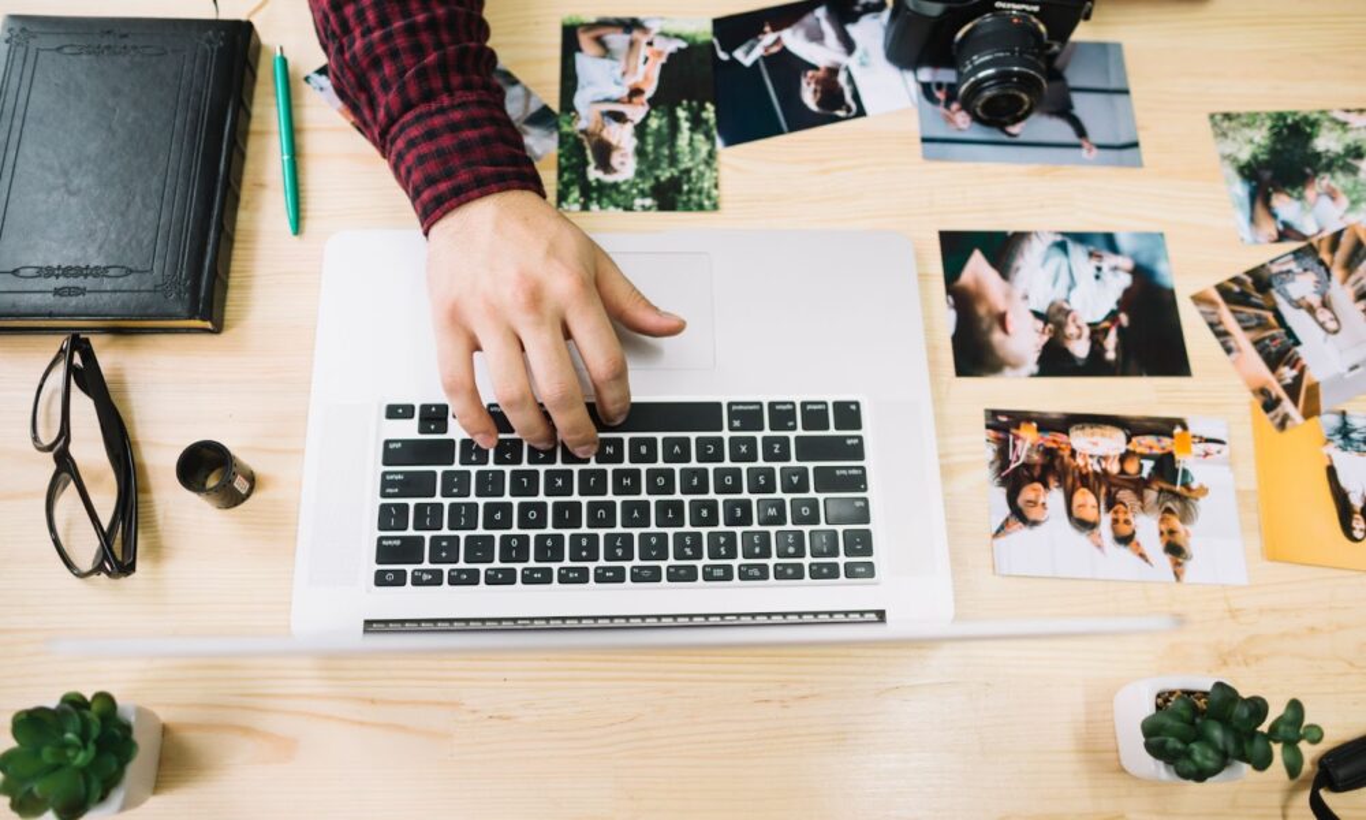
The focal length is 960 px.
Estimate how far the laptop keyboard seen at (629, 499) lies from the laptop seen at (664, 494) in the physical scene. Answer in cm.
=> Approximately 2.0 cm.
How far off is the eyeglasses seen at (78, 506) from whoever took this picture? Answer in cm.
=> Depth: 55.1 cm.
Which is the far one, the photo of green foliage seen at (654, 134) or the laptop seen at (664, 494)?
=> Probably the photo of green foliage.
